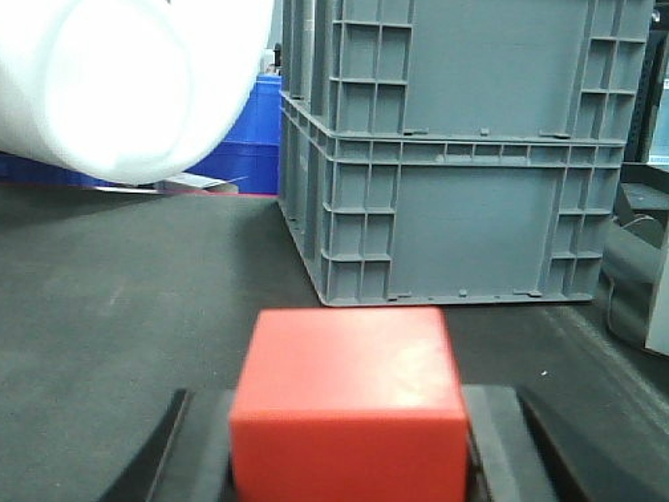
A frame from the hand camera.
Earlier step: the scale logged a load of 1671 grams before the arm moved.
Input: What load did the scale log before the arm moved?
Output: The scale logged a load of 1671 grams.
Input: I need to know: is the point at [494, 57] over 100 cm from the camera? Return a boolean.
Output: False
Input: The red block at [351, 409] or the point at [337, 28], farther from camera?
Output: point at [337, 28]
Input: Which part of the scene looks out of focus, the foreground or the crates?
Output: The foreground
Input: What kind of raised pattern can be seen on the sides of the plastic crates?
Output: They have raised ribs that form a grid of rectangular recesses.
Input: What's the camera depth reading for the point at [167, 121]? Answer in cm. Leave out the unit.
Output: 125.8
Input: Distance of the point at [286, 477] from camera < 20 cm? Return a boolean.
Output: True
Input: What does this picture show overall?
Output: A red block sits at the gripper above a dark work surface, with stacked grey plastic crates behind it and a large white rounded object at the upper left.
